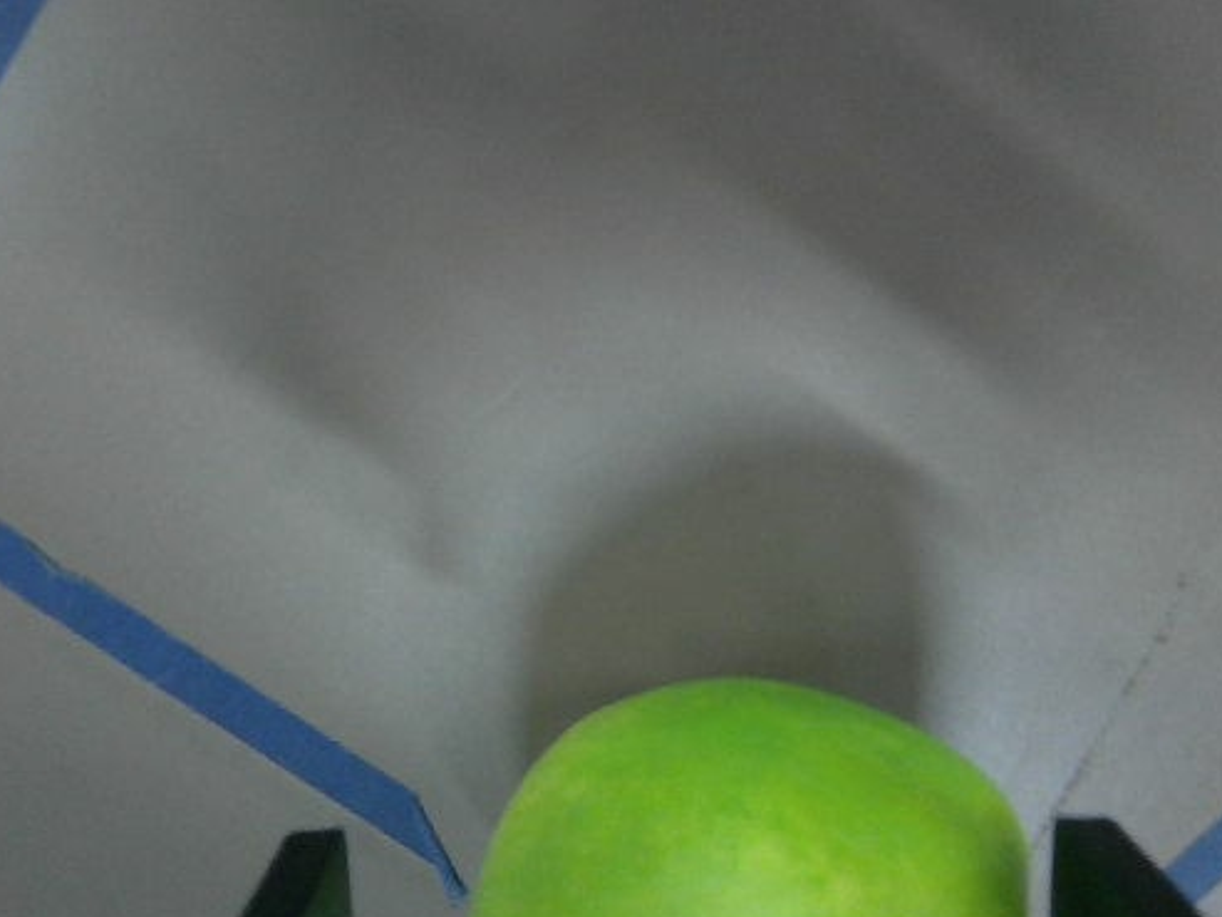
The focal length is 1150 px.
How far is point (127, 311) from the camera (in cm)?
17.6
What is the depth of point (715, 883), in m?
0.149
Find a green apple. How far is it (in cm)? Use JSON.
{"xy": [732, 853], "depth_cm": 15.1}
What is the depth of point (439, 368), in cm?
17.7
